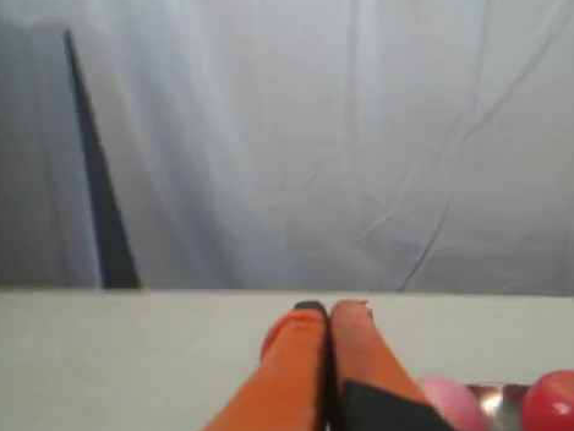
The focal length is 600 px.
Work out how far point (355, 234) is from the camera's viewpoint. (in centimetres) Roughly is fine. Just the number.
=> 83
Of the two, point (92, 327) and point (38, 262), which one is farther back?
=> point (38, 262)
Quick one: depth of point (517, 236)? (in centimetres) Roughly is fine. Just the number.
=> 82
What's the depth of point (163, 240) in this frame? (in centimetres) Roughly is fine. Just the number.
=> 85
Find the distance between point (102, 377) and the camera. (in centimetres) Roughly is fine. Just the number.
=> 60
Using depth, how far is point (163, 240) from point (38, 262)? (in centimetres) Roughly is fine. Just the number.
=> 19
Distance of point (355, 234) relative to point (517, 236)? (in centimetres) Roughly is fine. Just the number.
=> 22
